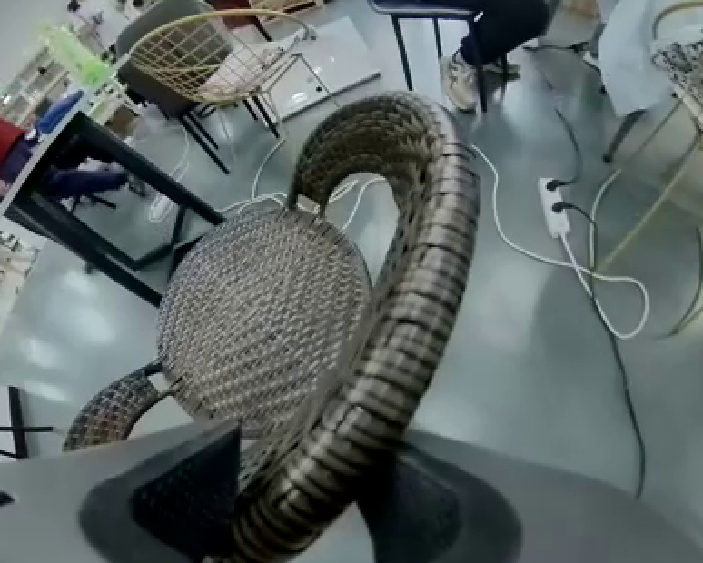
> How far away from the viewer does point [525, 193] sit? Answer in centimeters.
81.2 centimeters from the camera.
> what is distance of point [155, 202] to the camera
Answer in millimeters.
It's roughly 1373 millimeters from the lens.
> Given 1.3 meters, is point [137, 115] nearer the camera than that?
No.
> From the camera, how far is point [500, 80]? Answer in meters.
Maybe 1.073 meters.
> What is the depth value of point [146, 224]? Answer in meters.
It's 1.361 meters away.
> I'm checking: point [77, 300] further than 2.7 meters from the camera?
No.
